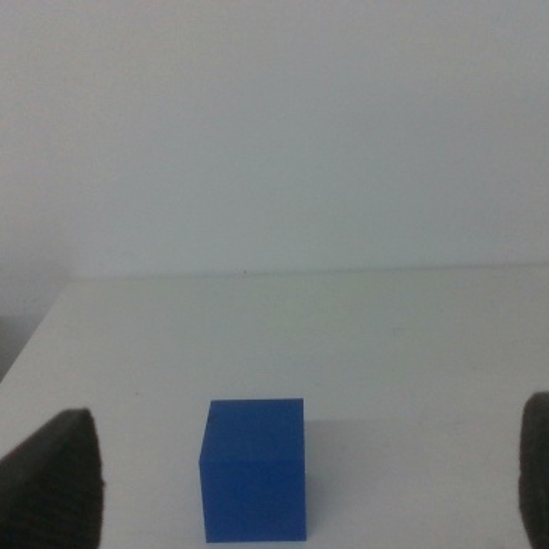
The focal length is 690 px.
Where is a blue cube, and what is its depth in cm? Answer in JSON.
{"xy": [252, 456], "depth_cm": 31.9}
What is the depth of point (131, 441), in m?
0.428
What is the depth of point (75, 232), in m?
0.626
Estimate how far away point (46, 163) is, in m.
0.600
